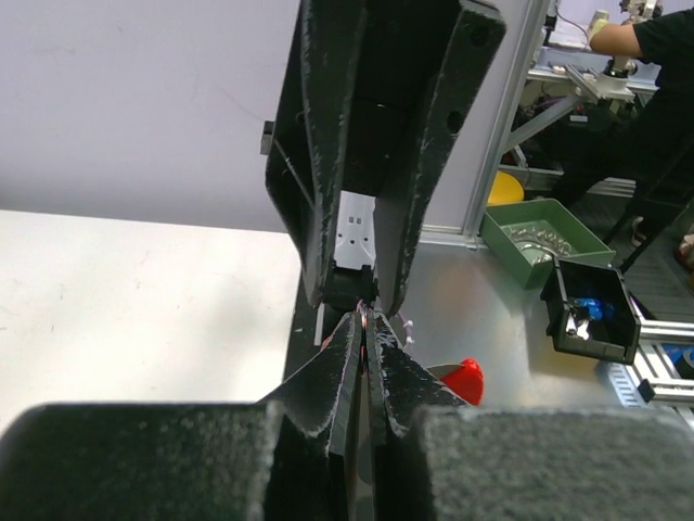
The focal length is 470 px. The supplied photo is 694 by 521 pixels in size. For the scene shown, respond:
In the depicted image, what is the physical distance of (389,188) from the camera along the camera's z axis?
21.1 cm

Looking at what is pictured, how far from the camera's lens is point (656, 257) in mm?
2377

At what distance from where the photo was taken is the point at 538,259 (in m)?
0.918

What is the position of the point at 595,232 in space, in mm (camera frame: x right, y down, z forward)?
(1282, -143, 2343)

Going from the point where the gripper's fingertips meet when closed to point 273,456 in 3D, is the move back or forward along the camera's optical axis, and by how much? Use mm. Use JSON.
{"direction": "back", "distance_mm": 116}

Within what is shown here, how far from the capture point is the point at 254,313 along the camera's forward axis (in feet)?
2.509

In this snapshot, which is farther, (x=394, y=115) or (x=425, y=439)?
(x=394, y=115)

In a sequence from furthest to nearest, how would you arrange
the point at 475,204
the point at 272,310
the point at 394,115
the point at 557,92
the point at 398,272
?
the point at 557,92, the point at 475,204, the point at 272,310, the point at 394,115, the point at 398,272

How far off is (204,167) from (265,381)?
0.460m

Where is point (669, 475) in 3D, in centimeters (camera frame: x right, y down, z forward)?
(2.1, 1.4, 2.9)

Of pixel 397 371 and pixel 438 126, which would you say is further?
pixel 438 126

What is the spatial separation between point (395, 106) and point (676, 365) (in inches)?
31.28

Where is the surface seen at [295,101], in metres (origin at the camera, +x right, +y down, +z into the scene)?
(-0.022, -0.069, 0.205)

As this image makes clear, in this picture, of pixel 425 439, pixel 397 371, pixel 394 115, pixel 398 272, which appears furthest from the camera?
pixel 394 115

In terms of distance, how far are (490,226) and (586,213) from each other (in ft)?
6.109

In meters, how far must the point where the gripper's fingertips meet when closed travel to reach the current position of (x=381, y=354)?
0.044

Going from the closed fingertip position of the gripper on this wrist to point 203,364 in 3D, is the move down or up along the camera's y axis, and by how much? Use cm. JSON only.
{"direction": "down", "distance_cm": 12.8}

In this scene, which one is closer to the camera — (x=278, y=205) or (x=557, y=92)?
(x=278, y=205)

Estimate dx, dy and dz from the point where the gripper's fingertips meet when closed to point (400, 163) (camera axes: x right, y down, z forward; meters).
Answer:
(0.017, -0.062, 0.057)

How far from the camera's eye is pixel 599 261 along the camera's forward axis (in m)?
0.868

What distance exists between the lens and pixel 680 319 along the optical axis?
79.38 inches

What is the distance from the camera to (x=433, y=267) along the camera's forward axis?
0.890 metres

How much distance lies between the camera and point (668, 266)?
2.326 metres

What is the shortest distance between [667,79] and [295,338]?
1.535 m

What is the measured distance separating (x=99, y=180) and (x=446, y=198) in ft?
2.244

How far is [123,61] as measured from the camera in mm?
805

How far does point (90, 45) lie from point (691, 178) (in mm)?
1878
